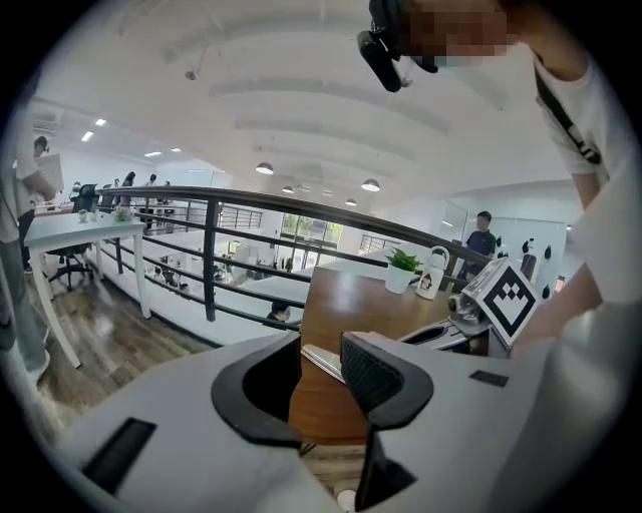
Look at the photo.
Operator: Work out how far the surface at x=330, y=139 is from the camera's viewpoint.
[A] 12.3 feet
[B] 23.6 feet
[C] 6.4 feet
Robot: A
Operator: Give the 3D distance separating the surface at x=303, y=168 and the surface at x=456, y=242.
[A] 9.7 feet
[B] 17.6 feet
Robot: B
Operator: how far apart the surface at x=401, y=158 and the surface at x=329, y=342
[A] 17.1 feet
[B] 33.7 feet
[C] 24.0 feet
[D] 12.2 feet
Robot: A
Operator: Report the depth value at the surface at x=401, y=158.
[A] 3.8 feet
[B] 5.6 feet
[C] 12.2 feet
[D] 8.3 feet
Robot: C
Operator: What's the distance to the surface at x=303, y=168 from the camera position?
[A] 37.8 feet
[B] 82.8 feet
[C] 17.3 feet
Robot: C
